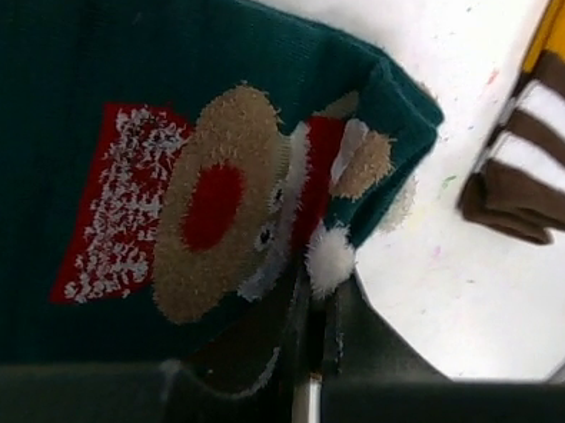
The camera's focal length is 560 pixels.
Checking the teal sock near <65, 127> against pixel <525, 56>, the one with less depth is the teal sock near <65, 127>.
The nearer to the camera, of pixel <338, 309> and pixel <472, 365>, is pixel <338, 309>.
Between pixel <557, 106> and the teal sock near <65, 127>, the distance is 0.175 metres.
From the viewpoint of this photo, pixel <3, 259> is 0.110 metres away.
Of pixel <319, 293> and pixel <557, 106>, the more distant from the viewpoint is pixel <557, 106>.
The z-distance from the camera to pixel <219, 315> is 0.142 metres.
